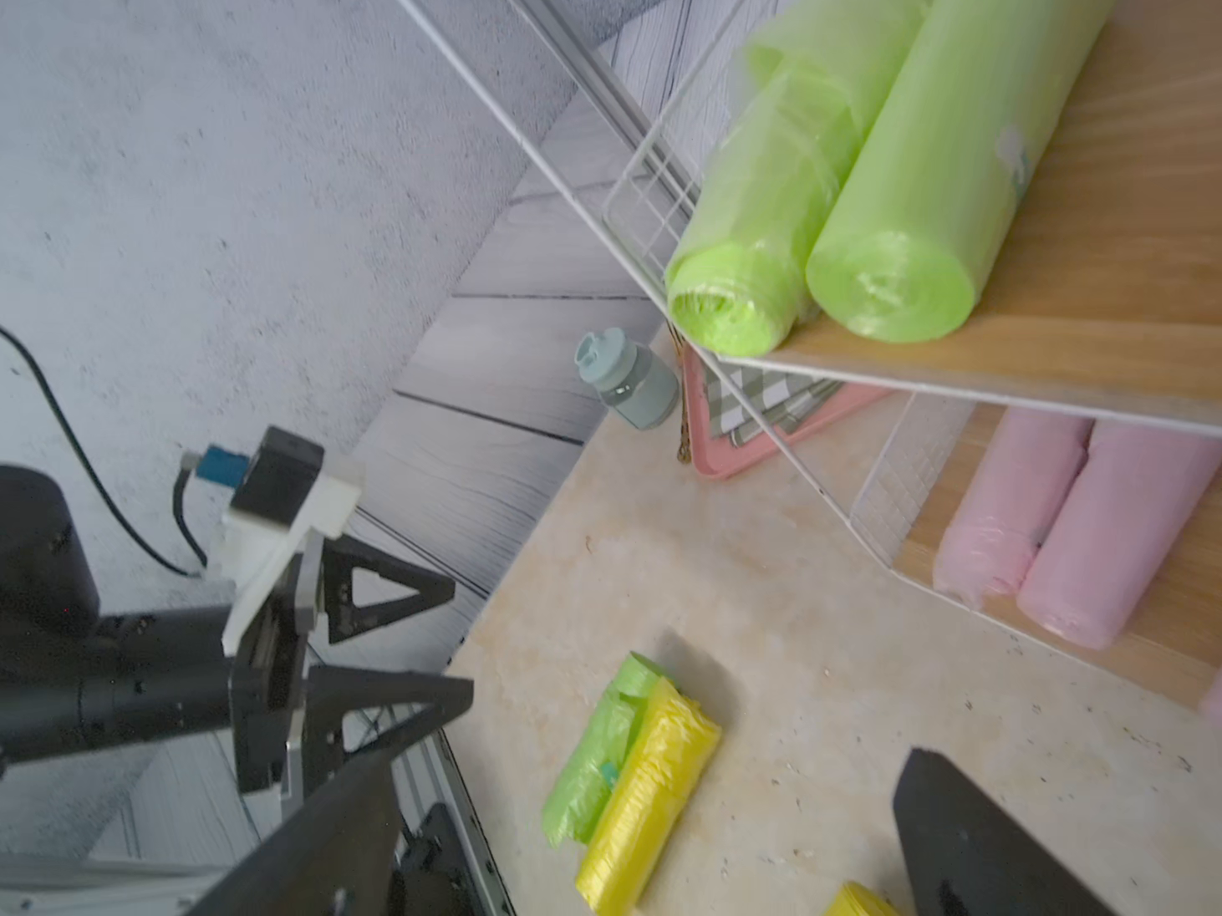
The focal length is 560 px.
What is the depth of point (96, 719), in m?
0.232
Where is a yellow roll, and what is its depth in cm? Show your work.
Pixel: (675, 743)
Endpoints: (614, 789), (675, 819)
Span in the image = sqrt((675 - 614)^2 + (819 - 789)^2) = 68 px
True span ≈ 4.7 cm
Depth = focal length * true span / span in the image = 560 * 4.7 / 68 = 38.7 cm
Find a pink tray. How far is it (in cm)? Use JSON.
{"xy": [720, 458], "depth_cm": 54.9}
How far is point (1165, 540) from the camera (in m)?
0.277
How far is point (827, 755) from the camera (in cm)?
37.0
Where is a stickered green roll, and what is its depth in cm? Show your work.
Pixel: (904, 252)
Endpoints: (897, 79), (1043, 149)
Span in the image = sqrt((1043 - 897)^2 + (149 - 79)^2) = 162 px
True span ≈ 4.2 cm
Depth = focal length * true span / span in the image = 560 * 4.2 / 162 = 14.5 cm
